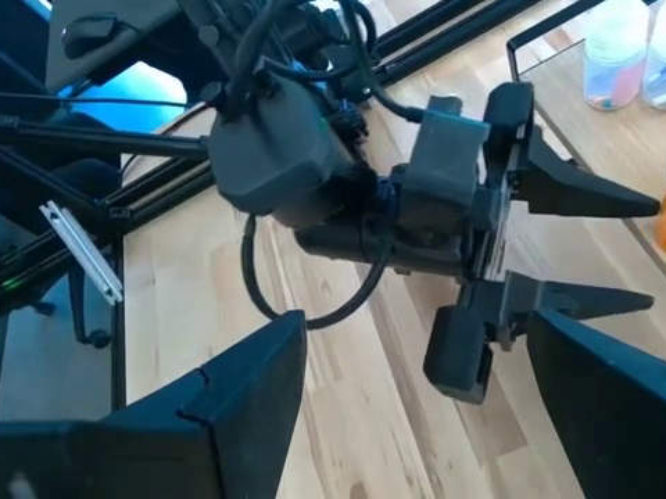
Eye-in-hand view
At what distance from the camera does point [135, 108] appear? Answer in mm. 799 mm
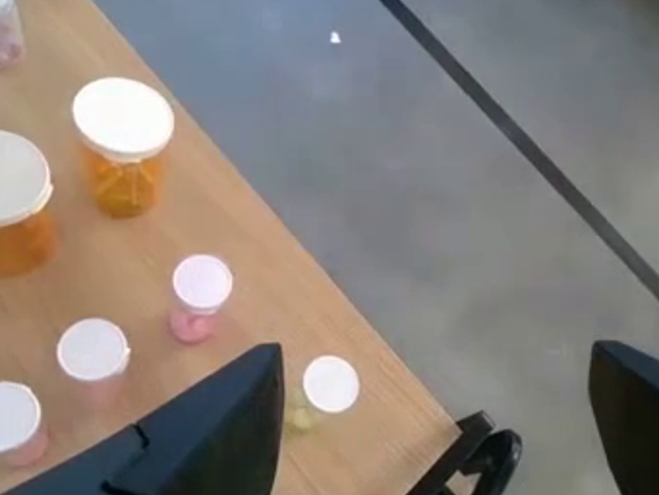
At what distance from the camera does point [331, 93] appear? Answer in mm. 1735 mm
